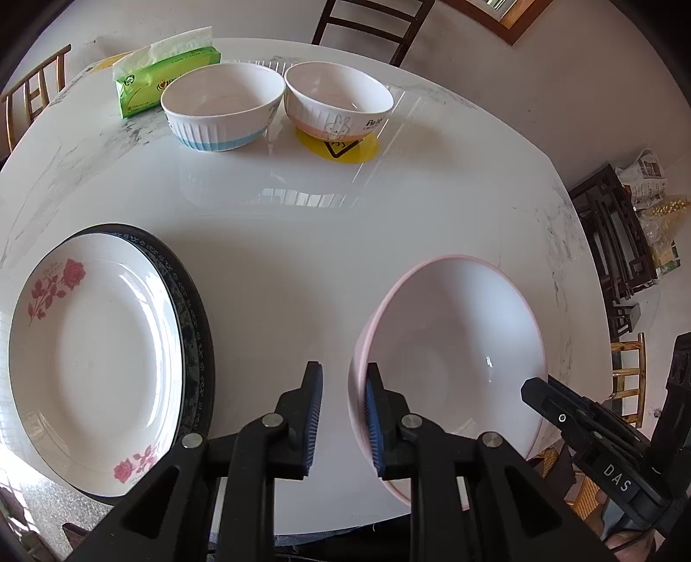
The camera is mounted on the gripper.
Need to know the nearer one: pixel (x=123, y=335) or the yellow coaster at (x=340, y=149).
Pixel (x=123, y=335).
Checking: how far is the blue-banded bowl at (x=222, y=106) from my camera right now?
19.1 centimeters.
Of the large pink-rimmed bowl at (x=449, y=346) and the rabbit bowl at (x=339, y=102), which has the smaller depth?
The large pink-rimmed bowl.
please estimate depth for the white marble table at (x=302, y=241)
20.7 centimeters.
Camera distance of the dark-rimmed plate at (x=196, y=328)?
13.6 centimeters.
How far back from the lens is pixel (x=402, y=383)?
17.0 centimeters.
